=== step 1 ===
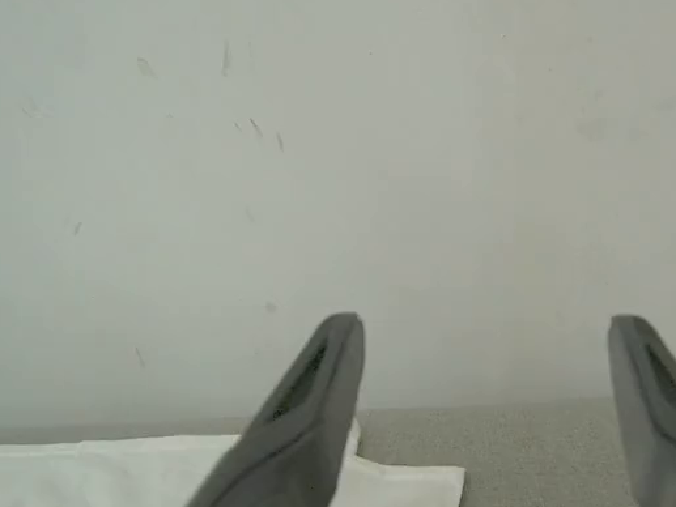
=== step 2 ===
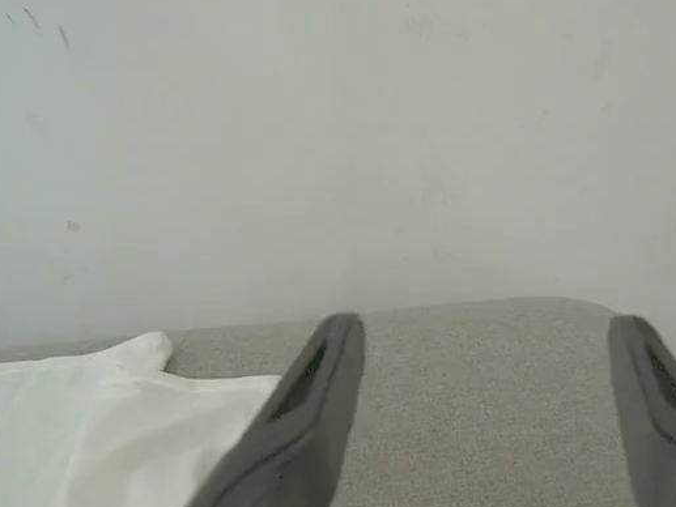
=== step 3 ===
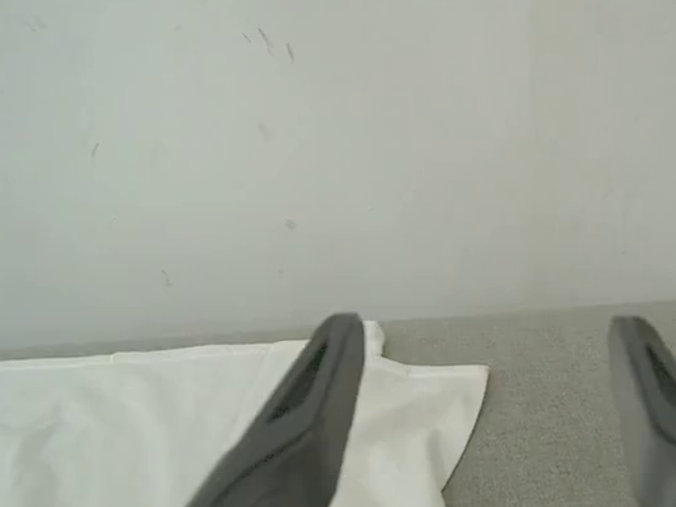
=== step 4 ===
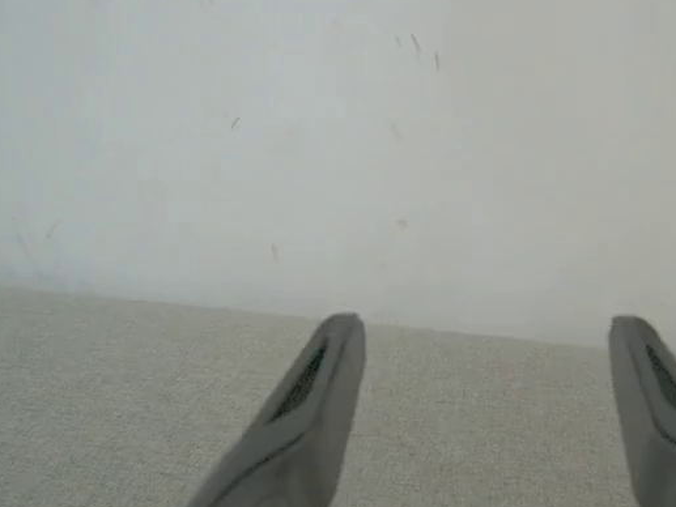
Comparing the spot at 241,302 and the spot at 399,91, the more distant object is the spot at 241,302.
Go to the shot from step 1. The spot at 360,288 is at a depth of 58.7 centimeters.
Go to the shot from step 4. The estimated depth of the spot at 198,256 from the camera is 66.9 centimeters.
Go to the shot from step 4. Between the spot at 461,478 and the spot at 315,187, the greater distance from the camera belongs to the spot at 315,187.
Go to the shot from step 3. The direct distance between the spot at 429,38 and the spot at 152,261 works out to 32.4 centimeters.
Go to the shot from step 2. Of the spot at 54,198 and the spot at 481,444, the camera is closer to the spot at 481,444.
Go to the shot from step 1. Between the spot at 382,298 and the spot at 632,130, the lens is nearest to the spot at 632,130.
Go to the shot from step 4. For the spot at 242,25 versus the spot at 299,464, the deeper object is the spot at 242,25.
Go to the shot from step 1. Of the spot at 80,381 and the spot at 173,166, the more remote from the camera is the spot at 80,381.
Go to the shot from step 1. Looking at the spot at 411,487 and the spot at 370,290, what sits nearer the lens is the spot at 411,487.
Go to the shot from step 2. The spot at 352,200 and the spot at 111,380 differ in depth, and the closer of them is the spot at 111,380.
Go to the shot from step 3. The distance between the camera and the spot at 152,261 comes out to 63.8 centimeters.
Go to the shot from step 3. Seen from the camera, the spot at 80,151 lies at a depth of 59.7 centimeters.
